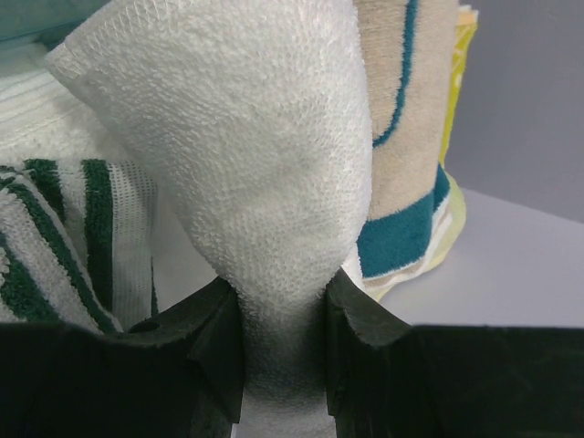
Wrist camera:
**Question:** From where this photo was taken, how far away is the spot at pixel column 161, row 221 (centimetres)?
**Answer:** approximately 14.8cm

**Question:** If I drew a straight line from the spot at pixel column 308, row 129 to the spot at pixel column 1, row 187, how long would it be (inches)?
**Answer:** approximately 3.1in

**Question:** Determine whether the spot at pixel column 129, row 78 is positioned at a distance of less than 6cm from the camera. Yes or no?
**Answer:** no

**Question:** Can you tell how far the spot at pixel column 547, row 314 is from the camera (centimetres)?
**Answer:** approximately 27.2cm

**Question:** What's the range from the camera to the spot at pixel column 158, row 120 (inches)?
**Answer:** approximately 3.4in

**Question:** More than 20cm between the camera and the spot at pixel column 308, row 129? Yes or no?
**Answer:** no

